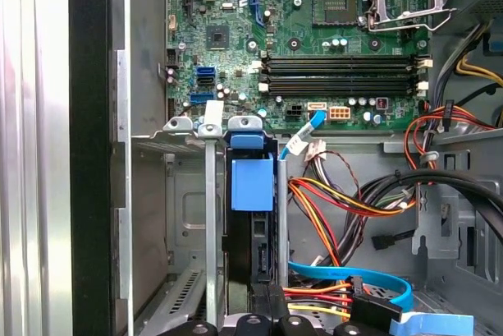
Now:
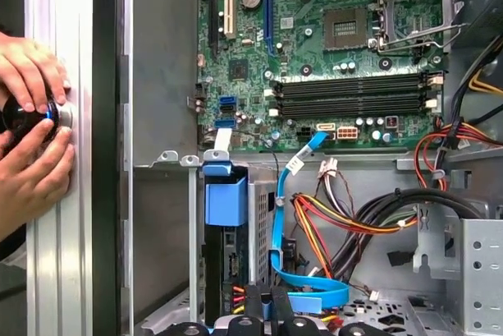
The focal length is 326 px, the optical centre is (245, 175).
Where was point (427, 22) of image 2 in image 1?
[413, 5]
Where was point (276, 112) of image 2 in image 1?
[266, 87]
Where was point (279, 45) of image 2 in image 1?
[267, 13]
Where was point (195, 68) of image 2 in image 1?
[165, 31]
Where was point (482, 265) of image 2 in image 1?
out of view
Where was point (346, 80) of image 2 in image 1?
[337, 58]
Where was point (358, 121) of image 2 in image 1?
[350, 101]
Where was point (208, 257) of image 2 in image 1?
[230, 251]
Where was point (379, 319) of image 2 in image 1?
hidden
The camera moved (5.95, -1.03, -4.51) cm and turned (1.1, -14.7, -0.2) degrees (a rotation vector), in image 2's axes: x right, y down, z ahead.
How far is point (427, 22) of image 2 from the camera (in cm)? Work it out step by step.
Match in image 1: (413, 5)
Lens distortion: small
With the camera's turn undone = (413, 5) rotated by (-1.1, 14.7, 0.2) degrees = (536, -18)
Disparity in x = 536 − 427 = 109 px
Pixels from centre = 536 − 245 = 291 px
Depth = (focal length × move right − pixels from centre × move ahead) ÷ disparity = (326 × 5.95 − 291 × (-4.51)) ÷ 109 = (1939.7 − (-1312.41)) ÷ 109 = 3252.11 ÷ 109 = 29.8 cm
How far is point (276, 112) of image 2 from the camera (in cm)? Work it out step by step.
Match in image 1: (266, 87)
Lens distortion: small
With the camera's turn undone = (266, 87) rotated by (-1.1, 14.7, 0.2) degrees = (353, 90)
Disparity in x = 353 − 276 = 77 px
Pixels from centre = 353 − 245 = 108 px
Depth = (focal length × move right − pixels from centre × move ahead) ÷ disparity = (326 × 5.95 − 108 × (-4.51)) ÷ 77 = (1939.7 − (-487.08)) ÷ 77 = 2426.78 ÷ 77 = 31.5 cm
